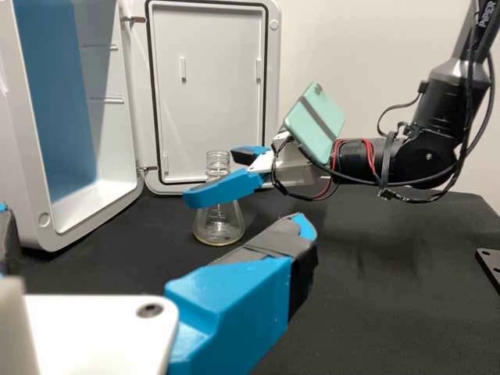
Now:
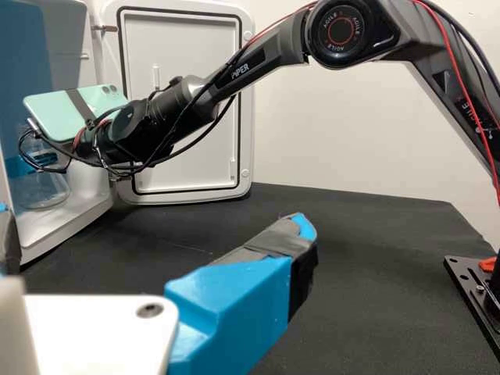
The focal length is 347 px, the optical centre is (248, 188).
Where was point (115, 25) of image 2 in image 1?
[143, 16]
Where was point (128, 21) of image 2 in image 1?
[156, 12]
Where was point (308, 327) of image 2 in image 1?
[338, 316]
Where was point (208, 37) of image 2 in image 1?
[234, 27]
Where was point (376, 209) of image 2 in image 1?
[402, 201]
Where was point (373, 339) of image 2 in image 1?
[406, 329]
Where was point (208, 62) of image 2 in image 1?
[234, 52]
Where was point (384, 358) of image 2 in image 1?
[418, 349]
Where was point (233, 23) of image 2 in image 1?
[260, 12]
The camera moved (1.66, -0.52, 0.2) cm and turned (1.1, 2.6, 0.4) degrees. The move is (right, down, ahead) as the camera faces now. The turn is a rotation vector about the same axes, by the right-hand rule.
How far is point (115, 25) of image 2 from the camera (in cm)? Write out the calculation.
Match in image 1: (143, 16)
Lens distortion: small
Without the rotation = (143, 16) rotated by (-1.1, -2.6, -0.4) degrees = (125, 23)
Shift in x = 125 - 115 = 10 px
Pixels from centre = 125 - 248 = -123 px
Depth = (focal length * move right - pixels from centre * move ahead) / shift = (347 * 1.66 - (-123) * 0.2) / 10 = (576.02 - (-24.6)) / 10 = 600.62 / 10 = 60.1 cm
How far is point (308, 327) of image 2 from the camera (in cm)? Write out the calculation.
Match in image 1: (338, 316)
Lens distortion: small
Without the rotation = (338, 316) rotated by (-1.1, -2.6, -0.4) degrees = (323, 322)
Shift in x = 323 - 308 = 15 px
Pixels from centre = 323 - 248 = 75 px
Depth = (focal length * move right - pixels from centre * move ahead) / shift = (347 * 1.66 - 75 * 0.2) / 15 = (576.02 - 15) / 15 = 561.02 / 15 = 37.4 cm
